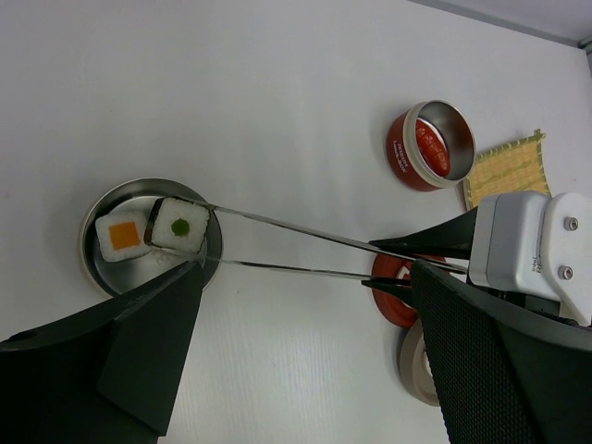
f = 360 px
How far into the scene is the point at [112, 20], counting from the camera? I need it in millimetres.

356 millimetres.

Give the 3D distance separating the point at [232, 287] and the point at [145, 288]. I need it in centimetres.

26.2 centimetres.

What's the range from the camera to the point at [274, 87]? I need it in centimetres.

42.5 centimetres.

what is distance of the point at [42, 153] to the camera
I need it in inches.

12.3 inches.

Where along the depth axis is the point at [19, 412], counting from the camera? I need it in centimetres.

6.0 centimetres.

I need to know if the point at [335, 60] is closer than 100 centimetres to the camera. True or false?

True.

